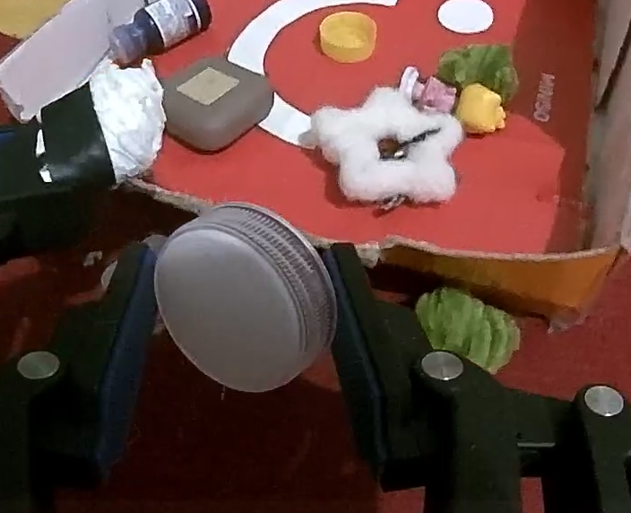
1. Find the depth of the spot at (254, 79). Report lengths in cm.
Roughly 24.0 centimetres.
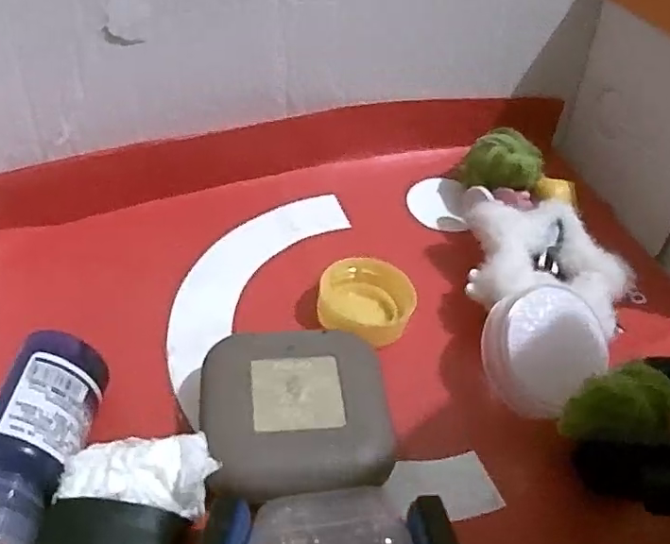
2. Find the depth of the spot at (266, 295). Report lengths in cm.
Roughly 18.9 centimetres.
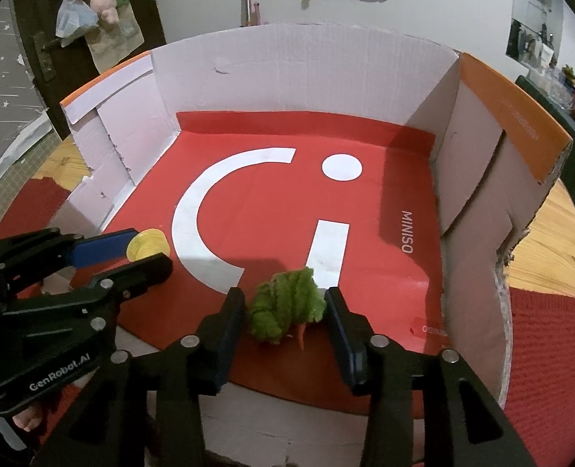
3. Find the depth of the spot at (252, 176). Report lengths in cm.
Roughly 18.8 centimetres.
